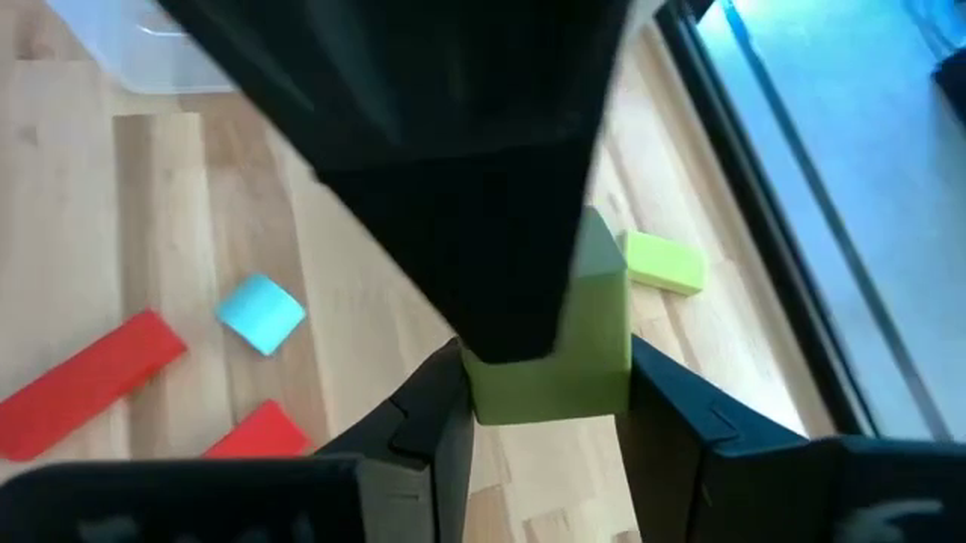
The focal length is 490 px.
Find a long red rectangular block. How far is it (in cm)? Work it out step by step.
Location: (58, 401)
Edges: (66, 361), (100, 411)
Span in the image = sqrt((100 - 66)^2 + (411 - 361)^2) = 60 px
Physical span ≈ 2.7 cm
Depth = focal length * physical span / span in the image = 490 * 2.7 / 60 = 22.1 cm
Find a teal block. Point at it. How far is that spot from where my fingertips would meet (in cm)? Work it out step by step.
Where the fingertips would meet: at (539, 356), depth ≈ 10.9 cm
Teal block: at (260, 311), depth ≈ 24.6 cm
Ahead = object depth - fingertip depth = 24.6 - 10.9 = 13.7 cm
Right of the fingertips ≈ -12.8 cm
Down from the fingertips ≈ 0.1 cm
Total distance = sqrt(ahead^2 + right^2 + down^2) = sqrt(13.7^2 + (-12.8)^2 + 0.1^2) = 18.7 cm
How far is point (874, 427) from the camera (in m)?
0.324
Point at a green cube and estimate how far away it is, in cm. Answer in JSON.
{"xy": [568, 385], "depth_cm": 8.8}
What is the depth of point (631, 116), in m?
0.388
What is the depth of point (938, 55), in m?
2.227
